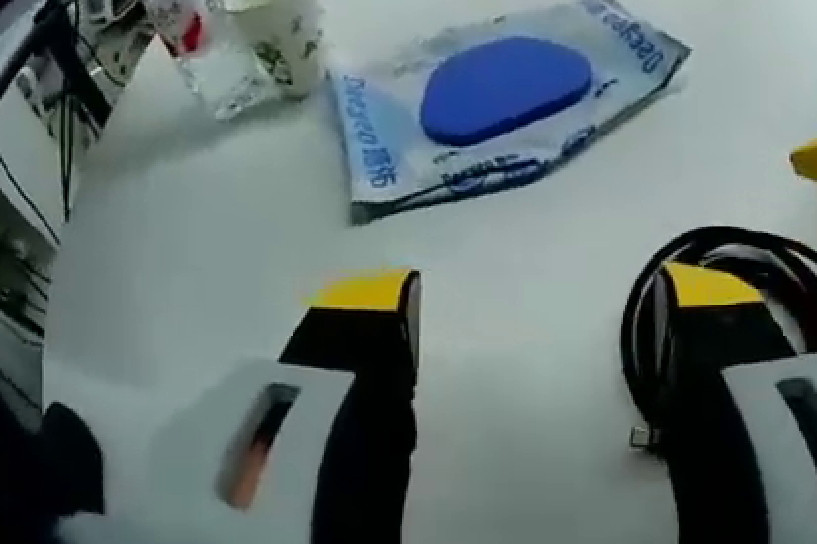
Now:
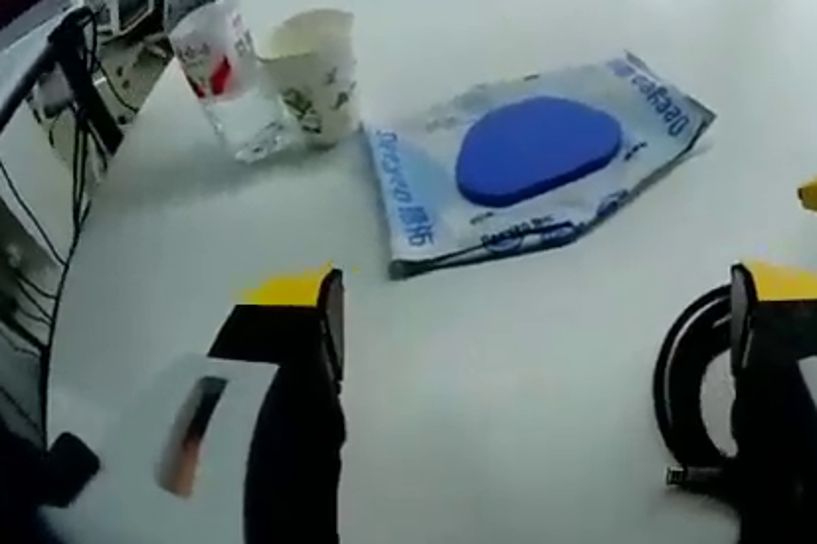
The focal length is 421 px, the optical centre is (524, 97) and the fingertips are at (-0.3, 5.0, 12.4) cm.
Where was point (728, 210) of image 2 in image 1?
[706, 149]
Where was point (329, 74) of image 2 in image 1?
[294, 21]
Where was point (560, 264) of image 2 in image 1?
[524, 203]
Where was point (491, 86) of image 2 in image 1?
[460, 28]
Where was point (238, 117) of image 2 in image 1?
[212, 73]
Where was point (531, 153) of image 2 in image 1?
[497, 92]
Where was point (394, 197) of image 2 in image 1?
[359, 140]
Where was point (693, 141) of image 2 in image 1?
[667, 78]
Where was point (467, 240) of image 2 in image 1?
[429, 179]
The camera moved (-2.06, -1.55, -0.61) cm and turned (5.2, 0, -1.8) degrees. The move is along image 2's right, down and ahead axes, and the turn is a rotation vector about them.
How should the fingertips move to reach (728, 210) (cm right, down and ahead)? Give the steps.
In image 1: (706, 149)
Lens distortion: too large to triangulate
Depth ≈ 22.9 cm
Right of the camera ≈ 12.5 cm
Down from the camera ≈ 6.9 cm
Offset = (right, down, depth) − fingertips = (12.5, 6.9, 22.9) − (-0.3, 5.0, 12.4) = (12.8, 1.9, 10.5) cm
Would closing now pinch that exact spot? no
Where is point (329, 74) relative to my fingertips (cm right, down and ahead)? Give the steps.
In image 1: (294, 21)
Lens distortion: too large to triangulate
Depth ≈ 25.0 cm
Right of the camera ≈ -12.6 cm
Down from the camera ≈ -1.5 cm
Offset = (right, down, depth) − fingertips = (-12.6, -1.5, 25.0) − (-0.3, 5.0, 12.4) = (-12.3, -6.5, 12.6) cm
Would closing now pinch that exact spot? no
